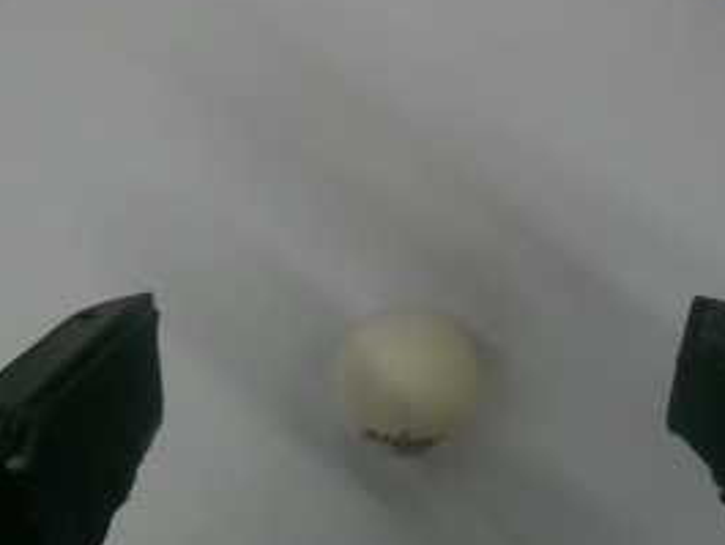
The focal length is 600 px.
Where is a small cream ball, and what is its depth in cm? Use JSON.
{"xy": [409, 384], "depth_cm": 14.5}
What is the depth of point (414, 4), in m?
0.224
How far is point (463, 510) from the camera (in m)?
0.173
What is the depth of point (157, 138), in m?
0.207
